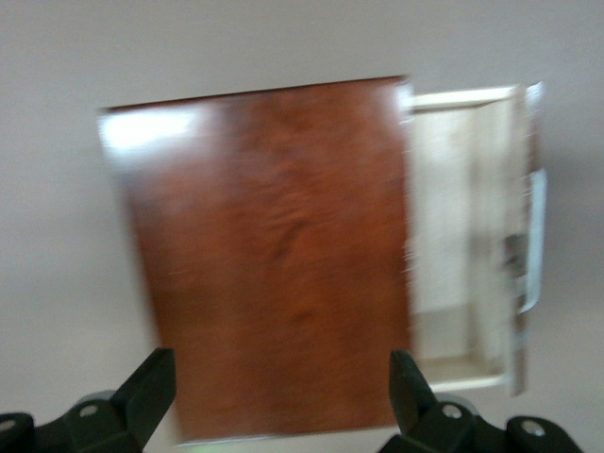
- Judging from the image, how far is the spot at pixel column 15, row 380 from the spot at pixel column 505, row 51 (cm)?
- 91 cm or so.
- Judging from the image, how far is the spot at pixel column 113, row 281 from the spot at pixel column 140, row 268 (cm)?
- 28 cm or so.
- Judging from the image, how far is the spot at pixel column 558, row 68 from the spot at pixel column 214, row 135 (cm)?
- 49 cm or so.
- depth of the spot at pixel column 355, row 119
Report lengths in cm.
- Somewhere near 31 cm.
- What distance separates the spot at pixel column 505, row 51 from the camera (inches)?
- It's roughly 19 in from the lens.
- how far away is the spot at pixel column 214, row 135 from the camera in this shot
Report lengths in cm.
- 31 cm.
